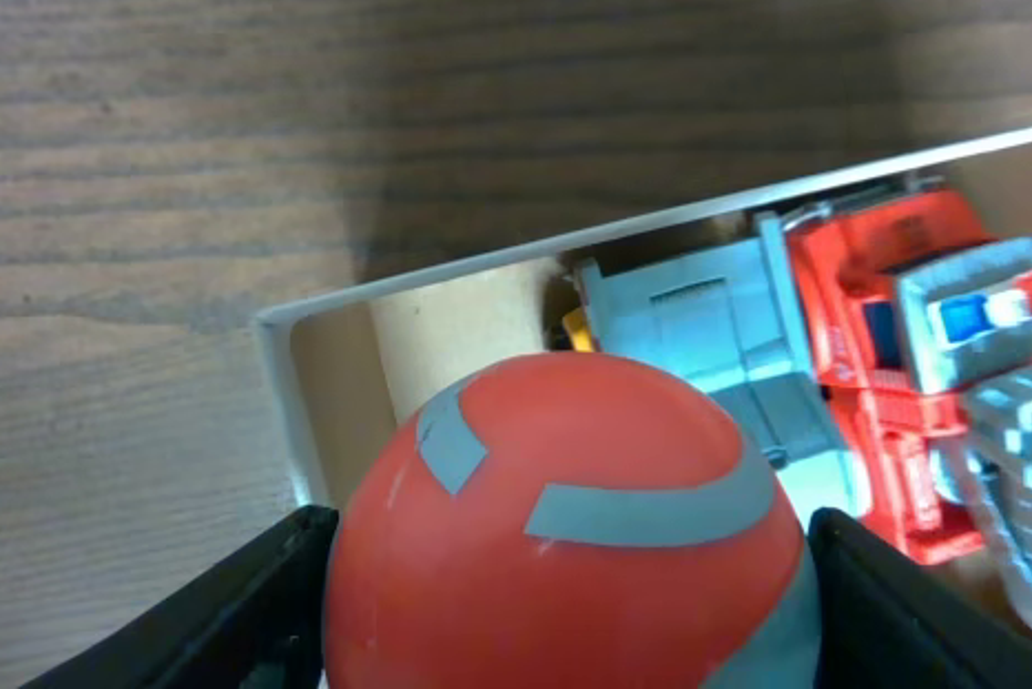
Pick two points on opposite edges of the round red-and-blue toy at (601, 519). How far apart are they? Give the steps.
Physical size: about 5.3 cm
Opposite edges: (343, 521), (795, 518)
Size in the image = sqrt((795 - 343)^2 + (521 - 518)^2) = 452 px
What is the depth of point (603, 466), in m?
0.081
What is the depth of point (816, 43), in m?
0.233
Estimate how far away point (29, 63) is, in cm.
20.4
